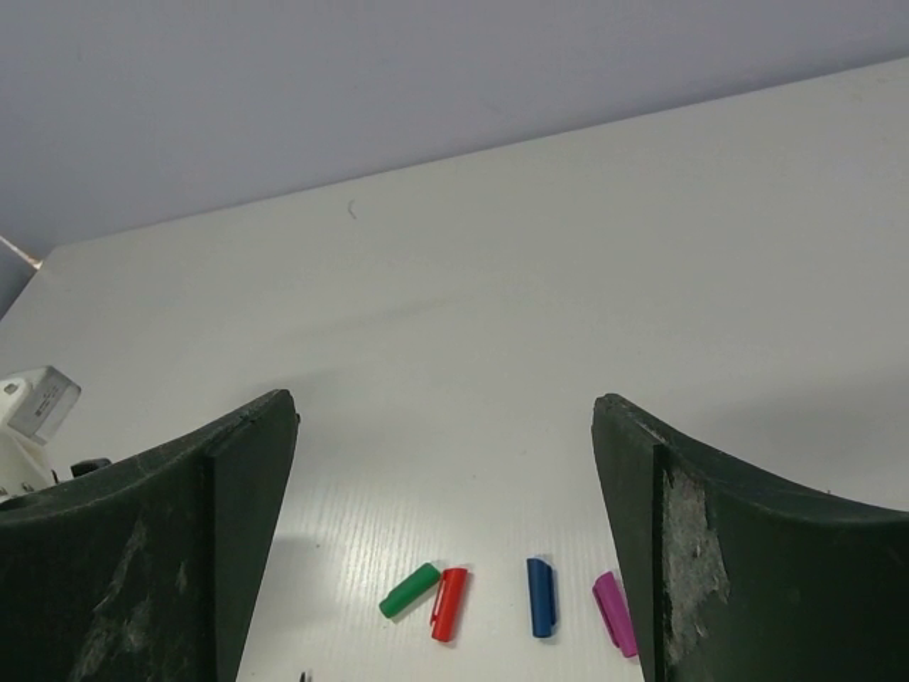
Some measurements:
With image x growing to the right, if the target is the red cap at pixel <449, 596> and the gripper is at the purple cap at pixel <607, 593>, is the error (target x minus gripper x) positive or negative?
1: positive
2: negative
2
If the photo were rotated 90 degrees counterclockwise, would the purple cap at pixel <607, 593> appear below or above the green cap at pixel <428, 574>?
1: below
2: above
2
